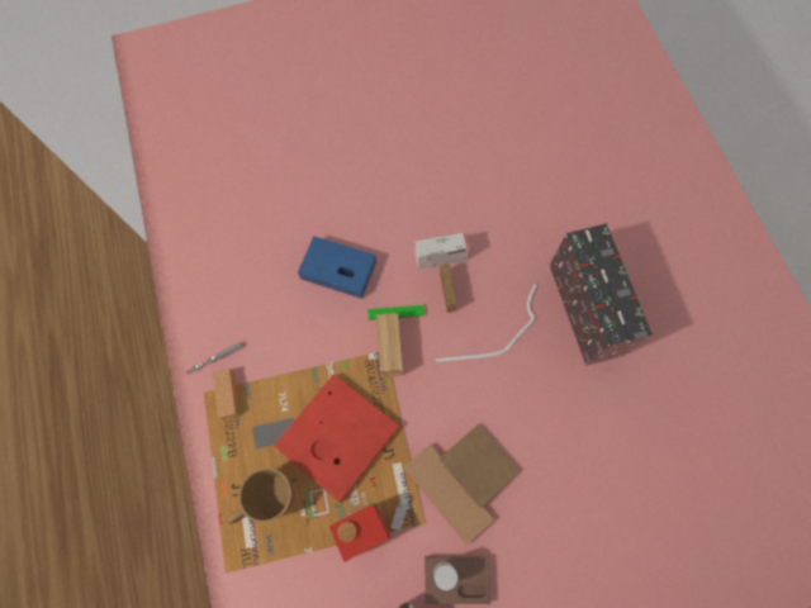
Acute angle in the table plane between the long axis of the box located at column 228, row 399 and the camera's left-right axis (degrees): 77 deg
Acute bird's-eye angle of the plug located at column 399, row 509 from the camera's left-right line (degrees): 72 deg
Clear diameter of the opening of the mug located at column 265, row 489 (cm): 6.6 cm
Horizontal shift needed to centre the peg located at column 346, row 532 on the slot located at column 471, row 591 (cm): 18.4 cm
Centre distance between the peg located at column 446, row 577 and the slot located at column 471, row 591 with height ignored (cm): 4.3 cm
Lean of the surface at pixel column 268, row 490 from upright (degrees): 90 deg
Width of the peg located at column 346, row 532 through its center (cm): 2.5 cm
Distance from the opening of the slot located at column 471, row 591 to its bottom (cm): 0.9 cm
